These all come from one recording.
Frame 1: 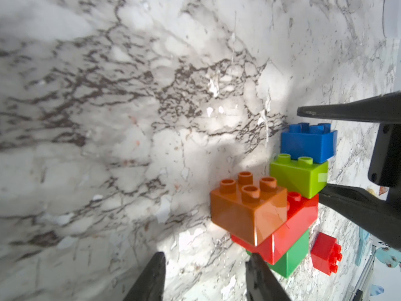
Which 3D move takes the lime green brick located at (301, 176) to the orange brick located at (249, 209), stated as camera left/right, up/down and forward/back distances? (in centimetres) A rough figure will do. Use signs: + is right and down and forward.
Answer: (-5, 1, -4)
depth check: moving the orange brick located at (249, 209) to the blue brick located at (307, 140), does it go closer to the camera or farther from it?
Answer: farther
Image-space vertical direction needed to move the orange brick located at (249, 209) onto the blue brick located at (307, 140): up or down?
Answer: up
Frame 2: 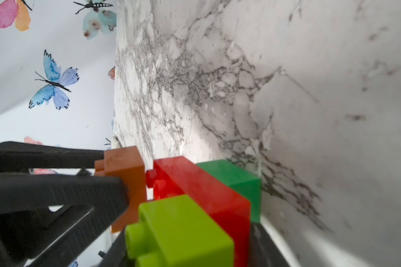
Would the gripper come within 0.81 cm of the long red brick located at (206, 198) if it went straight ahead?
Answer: no
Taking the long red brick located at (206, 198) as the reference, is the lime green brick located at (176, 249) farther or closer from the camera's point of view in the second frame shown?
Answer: closer
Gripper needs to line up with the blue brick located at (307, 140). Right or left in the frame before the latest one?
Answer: right
